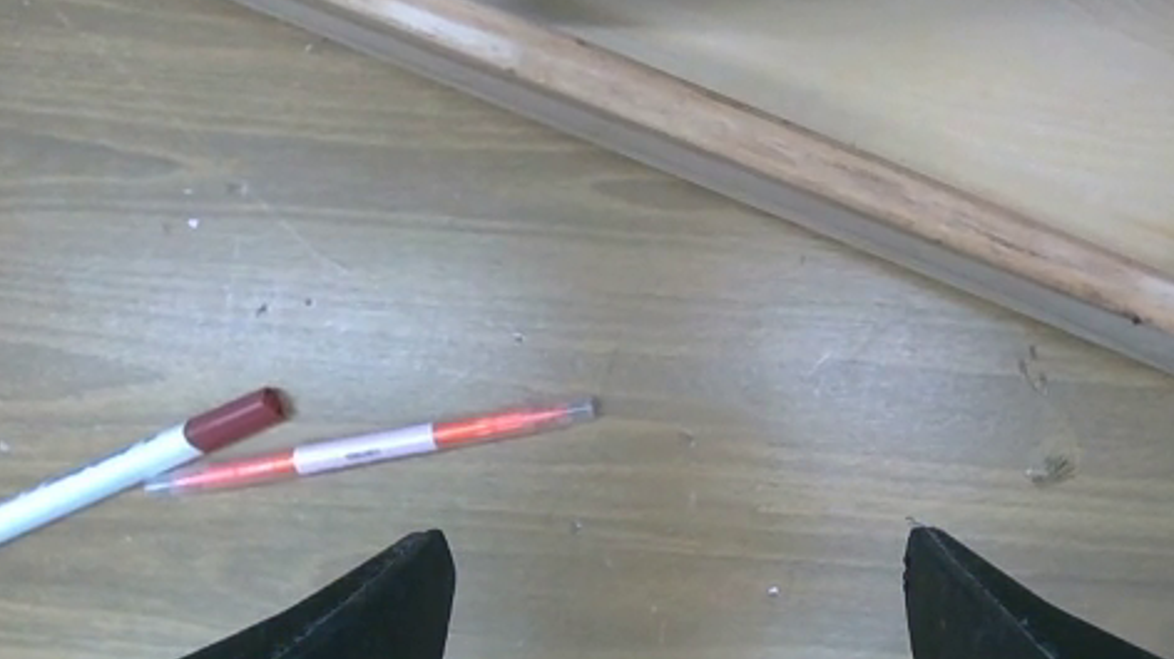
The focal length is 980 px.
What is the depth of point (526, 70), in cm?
28.3
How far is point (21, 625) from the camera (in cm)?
34.0
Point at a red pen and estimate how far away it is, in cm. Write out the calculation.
Position in the image: (371, 446)
Edges: (147, 489), (595, 407)
Span in the image = sqrt((595 - 147)^2 + (489 - 407)^2) = 455 px
Real span ≈ 15.8 cm
Depth = focal length * real span / span in the image = 980 * 15.8 / 455 = 34.0 cm
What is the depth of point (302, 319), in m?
0.34
